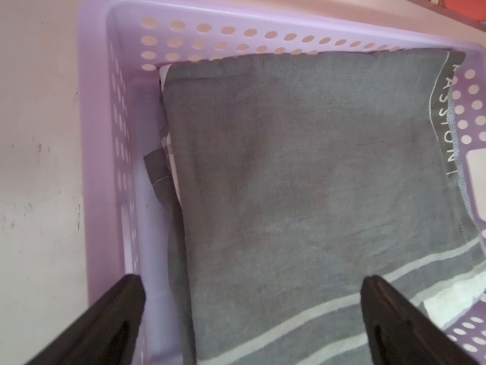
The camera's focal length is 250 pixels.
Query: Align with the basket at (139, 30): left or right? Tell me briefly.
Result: Measured against the claw, the basket at (139, 30) lies left.
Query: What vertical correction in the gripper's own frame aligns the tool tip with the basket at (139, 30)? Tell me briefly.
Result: Move 8.0 cm up.
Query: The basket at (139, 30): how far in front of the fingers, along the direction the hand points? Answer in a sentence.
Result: Projected onto the approach axis, the distance from the fingertips to the basket at (139, 30) comes to 8.8 cm.
